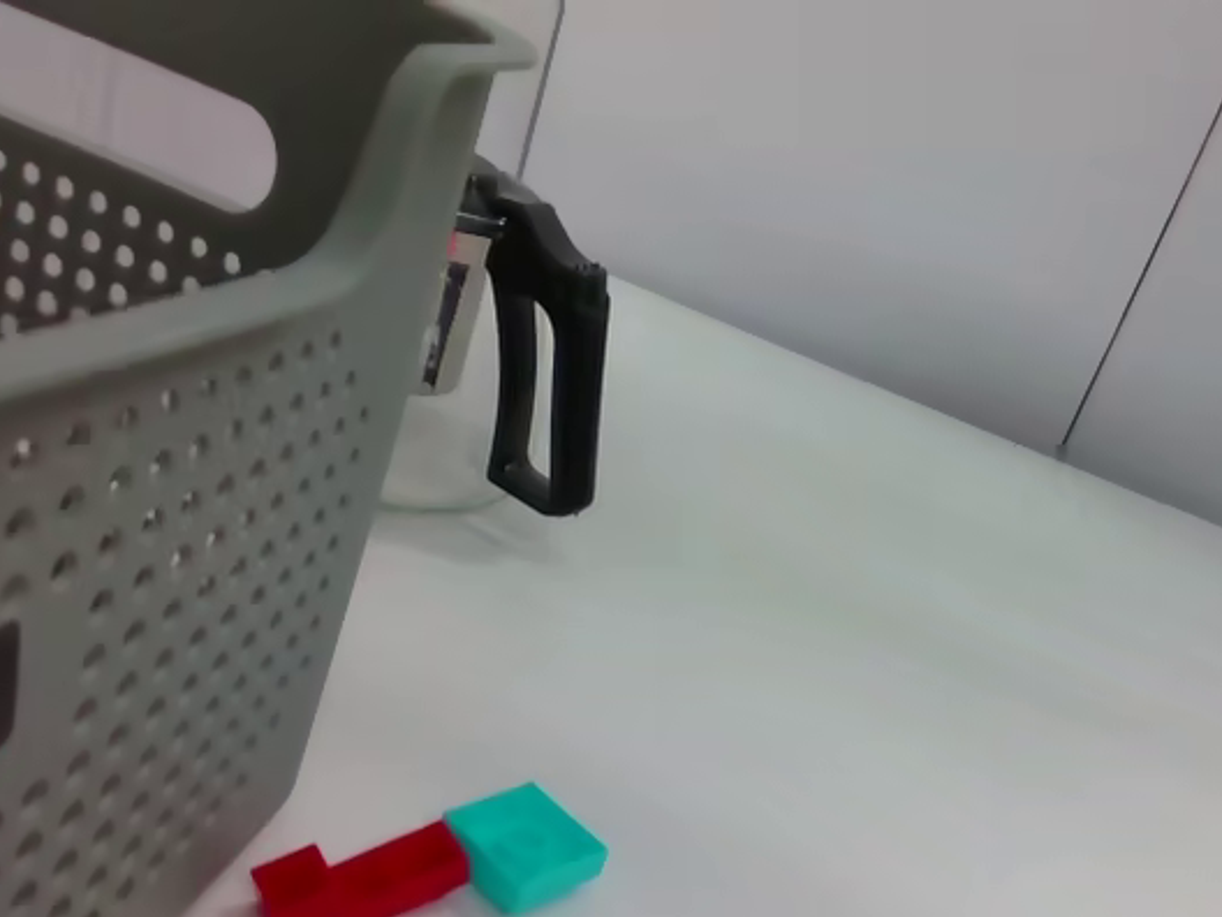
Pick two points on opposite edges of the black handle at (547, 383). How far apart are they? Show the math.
Physical size: about 11.0 cm
Opposite edges: (539, 200), (554, 514)
Size in the image = sqrt((554 - 539)^2 + (514 - 200)^2) = 314 px
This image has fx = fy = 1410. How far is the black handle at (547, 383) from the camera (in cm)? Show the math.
Depth = focal length * physical size / size in the image = 1410 * 11.0 / 314 = 49.4 cm
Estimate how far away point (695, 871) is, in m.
0.392
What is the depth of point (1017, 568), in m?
0.678
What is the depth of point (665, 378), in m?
0.765
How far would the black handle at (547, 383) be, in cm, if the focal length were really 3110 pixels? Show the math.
Depth = focal length * physical size / size in the image = 3110 * 11.0 / 314 = 108.9 cm
